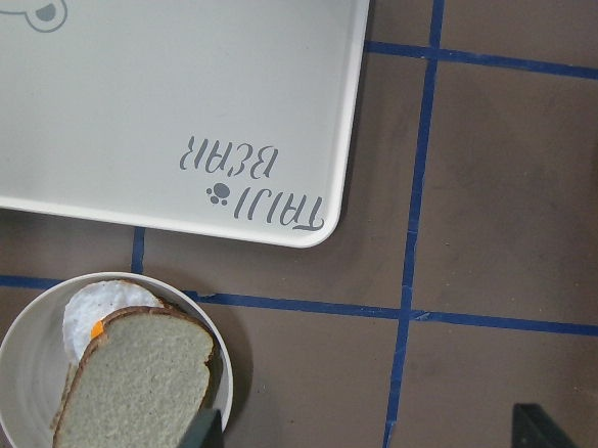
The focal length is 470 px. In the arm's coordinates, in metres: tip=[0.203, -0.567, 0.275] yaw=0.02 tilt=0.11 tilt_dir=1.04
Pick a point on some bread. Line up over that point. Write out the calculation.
Bread: pixel (139, 388)
Spot straight below the gripper: (327, 308)
Error right in the image ~ -0.163 m
Error up in the image ~ -0.063 m
Image right, in the arm's axes = (cos(yaw), sin(yaw)) = (cos(0.02), sin(0.02)) = (1.000, 0.020)
Image up, in the arm's axes = (-sin(yaw), cos(yaw)) = (-0.020, 1.000)
Move = error right * image right + error up * image up = -0.163 * (1.000, 0.020) + (-0.063) * (-0.020, 1.000) = (-0.162, -0.066) m
New position = tip + move = (0.203, -0.567) + (-0.162, -0.066) = (0.041, -0.633) m
Length of the move = sqrt((-0.162)**2 + (-0.066)**2) = 0.175 m
Already lined up (within 0.02 m)? 0.175 >= 0.02, so no
